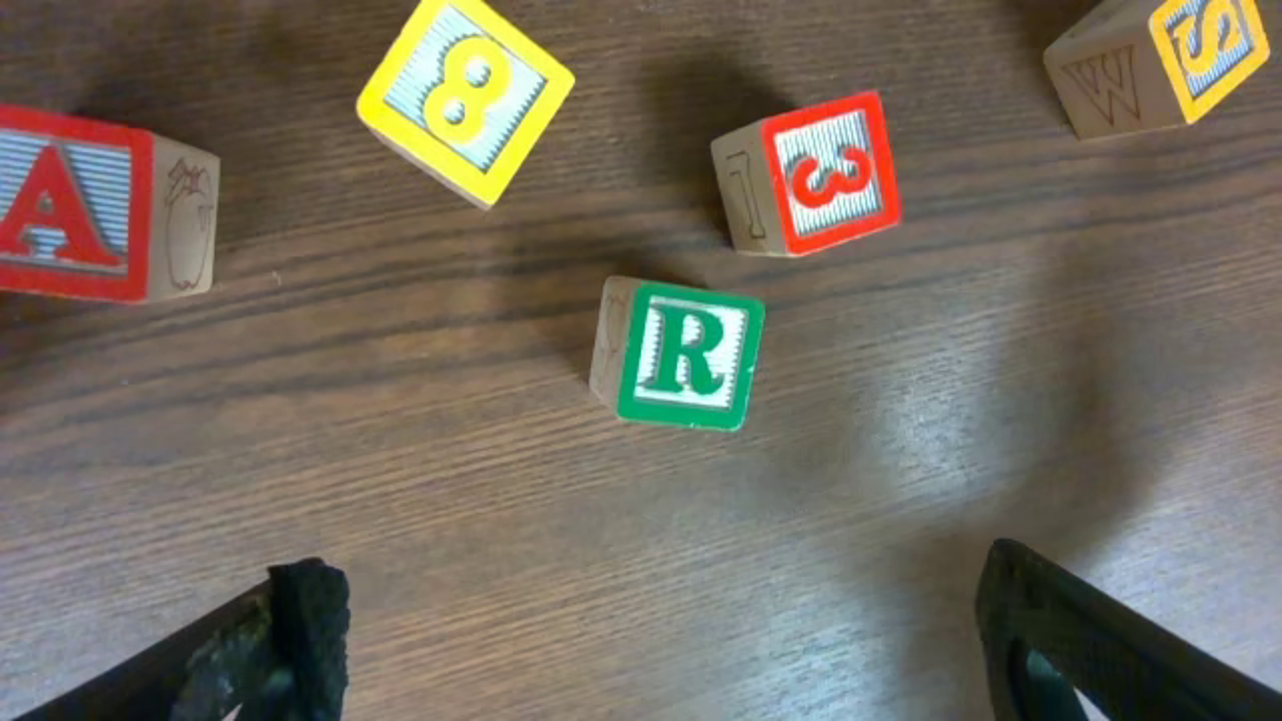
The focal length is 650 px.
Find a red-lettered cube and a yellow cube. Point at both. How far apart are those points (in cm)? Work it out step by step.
Red-lettered cube: at (109, 189), depth ~ 11.0 cm
Yellow cube: at (465, 91), depth ~ 12.1 cm
Difference in the image plane ~ 6.2 cm
Depth difference = 12.1 - 11.0 = 1.1 cm
Distance = sqrt(difference in the image plane**2 + depth difference**2) = sqrt(6.2**2 + 1.1**2) = 6.3 cm
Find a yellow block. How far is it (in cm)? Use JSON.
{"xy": [1212, 49], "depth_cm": 16.1}
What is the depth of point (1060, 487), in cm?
21.6
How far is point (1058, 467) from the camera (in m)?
0.21
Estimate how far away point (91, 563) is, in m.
0.15
